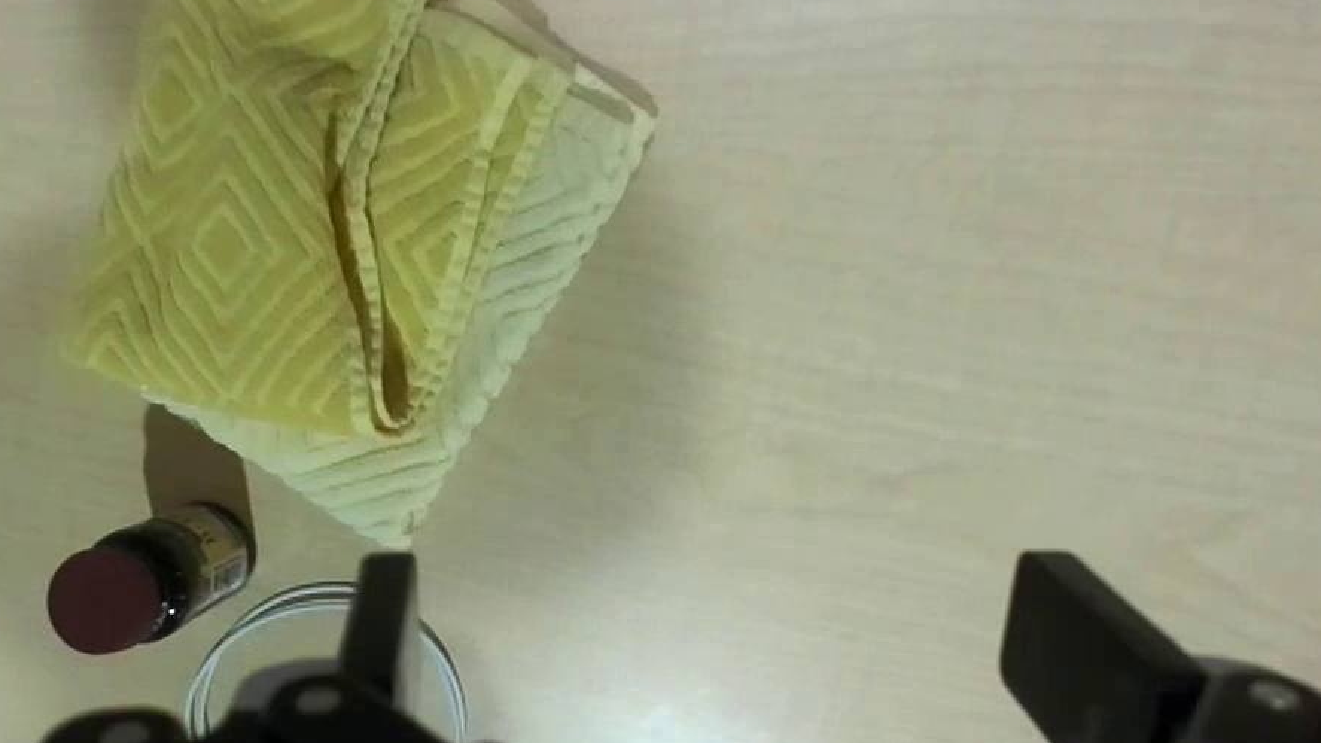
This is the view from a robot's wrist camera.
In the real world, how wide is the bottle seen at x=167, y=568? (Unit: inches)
Around 1.8 in
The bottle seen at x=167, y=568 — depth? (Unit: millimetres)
Around 419 mm
